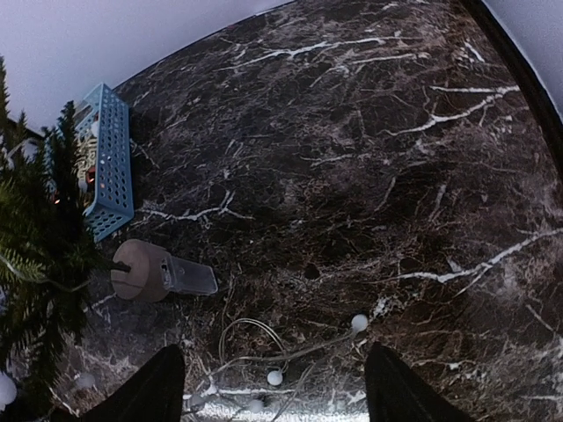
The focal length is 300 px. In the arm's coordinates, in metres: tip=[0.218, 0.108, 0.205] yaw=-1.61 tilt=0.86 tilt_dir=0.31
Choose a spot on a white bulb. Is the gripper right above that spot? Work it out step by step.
White bulb: at (274, 377)
Spot straight below the gripper: (353, 331)
Gap right in the image ≈ -0.082 m
Gap up in the image ≈ -0.048 m
Image right, in the arm's axes = (cos(yaw), sin(yaw)) = (cos(-1.61), sin(-1.61)) = (-0.039, -0.999)
Image up, in the arm's axes = (-sin(yaw), cos(yaw)) = (0.999, -0.039)
Move = gap right × image right + gap up × image up = -0.082 × (-0.039, -0.999) + (-0.048) × (0.999, -0.039) = (-0.045, 0.084) m
New position = tip + move = (0.218, 0.108) + (-0.045, 0.084) = (0.173, 0.192) m
Distance to move = √((-0.045)² + 0.084²) = 0.095 m
Lined up (within 0.02 m)? 0.095 ≥ 0.02, so no
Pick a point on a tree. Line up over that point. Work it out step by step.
Tree: at (49, 254)
Spot straight below the gripper: (353, 331)
Gap right in the image ≈ -0.142 m
Gap up in the image ≈ 0.043 m
Image right, in the arm's axes = (cos(yaw), sin(yaw)) = (cos(-1.61), sin(-1.61)) = (-0.039, -0.999)
Image up, in the arm's axes = (-sin(yaw), cos(yaw)) = (0.999, -0.039)
Move = gap right × image right + gap up × image up = -0.142 × (-0.039, -0.999) + 0.043 × (0.999, -0.039) = (0.048, 0.140) m
New position = tip + move = (0.218, 0.108) + (0.048, 0.140) = (0.266, 0.248) m
Distance to move = √(0.048² + 0.140²) = 0.148 m
Lined up already (within 0.02 m)? 0.148 ≥ 0.02, so no
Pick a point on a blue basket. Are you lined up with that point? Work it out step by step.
Blue basket: at (110, 211)
Spot straight below the gripper: (353, 331)
Gap right in the image ≈ -0.313 m
Gap up in the image ≈ 0.151 m
Image right, in the arm's axes = (cos(yaw), sin(yaw)) = (cos(-1.61), sin(-1.61)) = (-0.039, -0.999)
Image up, in the arm's axes = (-sin(yaw), cos(yaw)) = (0.999, -0.039)
Move = gap right × image right + gap up × image up = -0.313 × (-0.039, -0.999) + 0.151 × (0.999, -0.039) = (0.163, 0.307) m
New position = tip + move = (0.218, 0.108) + (0.163, 0.307) = (0.381, 0.415) m
Distance to move = √(0.163² + 0.307²) = 0.348 m
Lined up (within 0.02 m)? 0.348 ≥ 0.02, so no
